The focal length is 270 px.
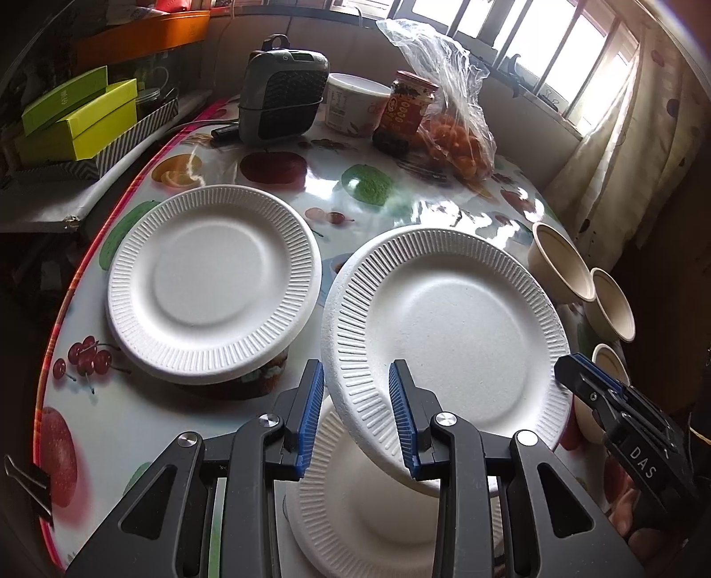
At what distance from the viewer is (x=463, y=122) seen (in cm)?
36.6

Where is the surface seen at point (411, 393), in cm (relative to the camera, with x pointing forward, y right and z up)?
(9.3, 2.1, -3.3)

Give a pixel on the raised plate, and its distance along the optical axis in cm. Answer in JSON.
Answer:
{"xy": [445, 320], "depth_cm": 16.2}

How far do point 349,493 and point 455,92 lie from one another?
55.5 cm

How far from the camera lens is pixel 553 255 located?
0.325 m

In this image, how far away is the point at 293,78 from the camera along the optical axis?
9.35 inches

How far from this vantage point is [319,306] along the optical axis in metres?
0.206

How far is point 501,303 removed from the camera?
0.179 metres

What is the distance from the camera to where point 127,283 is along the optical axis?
0.519 ft

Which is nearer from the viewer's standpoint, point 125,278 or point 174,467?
point 174,467

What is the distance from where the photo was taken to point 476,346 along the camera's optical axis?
15.7cm

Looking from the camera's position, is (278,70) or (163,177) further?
(163,177)

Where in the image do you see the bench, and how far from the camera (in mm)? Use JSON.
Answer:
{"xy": [400, 200], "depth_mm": 312}

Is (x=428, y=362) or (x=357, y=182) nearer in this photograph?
(x=428, y=362)

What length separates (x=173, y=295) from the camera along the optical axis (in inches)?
6.77

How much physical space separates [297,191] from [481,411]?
0.261 meters

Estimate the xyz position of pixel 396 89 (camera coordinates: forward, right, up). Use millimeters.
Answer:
(302, 60, 298)

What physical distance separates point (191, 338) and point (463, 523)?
181 millimetres

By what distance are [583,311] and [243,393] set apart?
0.461 meters
